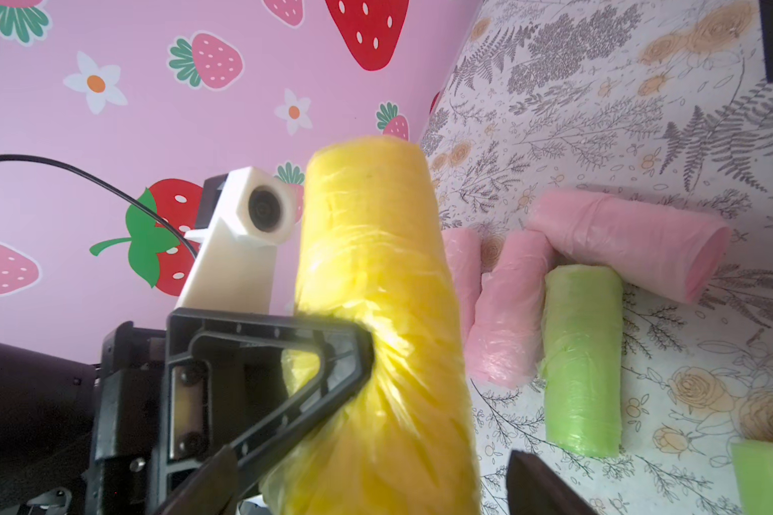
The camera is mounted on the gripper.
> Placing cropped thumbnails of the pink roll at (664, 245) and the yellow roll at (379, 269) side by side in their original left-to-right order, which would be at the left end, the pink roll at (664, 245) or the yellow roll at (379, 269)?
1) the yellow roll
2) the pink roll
1)
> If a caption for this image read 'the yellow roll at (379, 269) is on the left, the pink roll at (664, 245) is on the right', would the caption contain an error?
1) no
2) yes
1)
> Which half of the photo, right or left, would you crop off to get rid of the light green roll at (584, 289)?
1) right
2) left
1)
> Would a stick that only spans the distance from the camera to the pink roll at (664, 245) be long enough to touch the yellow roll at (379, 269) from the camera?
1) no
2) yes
2)
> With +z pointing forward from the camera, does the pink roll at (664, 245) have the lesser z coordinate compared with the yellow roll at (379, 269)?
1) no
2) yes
1)
